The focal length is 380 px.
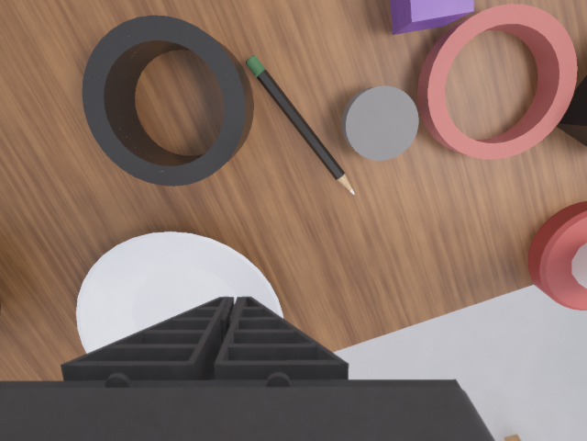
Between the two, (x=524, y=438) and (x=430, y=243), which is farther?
(x=524, y=438)

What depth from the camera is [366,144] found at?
26.6 cm

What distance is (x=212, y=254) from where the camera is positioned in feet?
1.00

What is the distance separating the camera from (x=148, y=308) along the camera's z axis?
335 millimetres

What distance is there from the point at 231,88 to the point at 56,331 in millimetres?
279

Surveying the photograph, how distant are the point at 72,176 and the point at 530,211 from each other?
1.211 ft

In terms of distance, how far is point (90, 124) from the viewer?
244 mm

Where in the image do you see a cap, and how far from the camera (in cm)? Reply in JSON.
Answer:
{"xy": [380, 122], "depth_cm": 26.1}

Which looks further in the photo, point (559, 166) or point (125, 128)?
point (559, 166)

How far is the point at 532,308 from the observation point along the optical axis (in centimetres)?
137.5

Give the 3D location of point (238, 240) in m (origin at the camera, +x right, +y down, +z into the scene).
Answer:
(-0.046, 0.017, 0.318)

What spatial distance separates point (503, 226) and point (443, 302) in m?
0.08

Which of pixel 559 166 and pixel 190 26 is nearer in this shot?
pixel 190 26

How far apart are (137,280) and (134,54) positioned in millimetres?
179

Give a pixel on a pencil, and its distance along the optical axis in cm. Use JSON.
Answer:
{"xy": [297, 120], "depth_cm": 28.0}

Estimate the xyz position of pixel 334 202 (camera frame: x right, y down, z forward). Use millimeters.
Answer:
(33, -14, 307)

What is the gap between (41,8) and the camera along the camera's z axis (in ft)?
0.88

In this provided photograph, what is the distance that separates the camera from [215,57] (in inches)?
9.09

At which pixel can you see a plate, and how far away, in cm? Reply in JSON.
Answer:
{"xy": [161, 284], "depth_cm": 32.7}

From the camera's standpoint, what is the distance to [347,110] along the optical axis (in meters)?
0.27
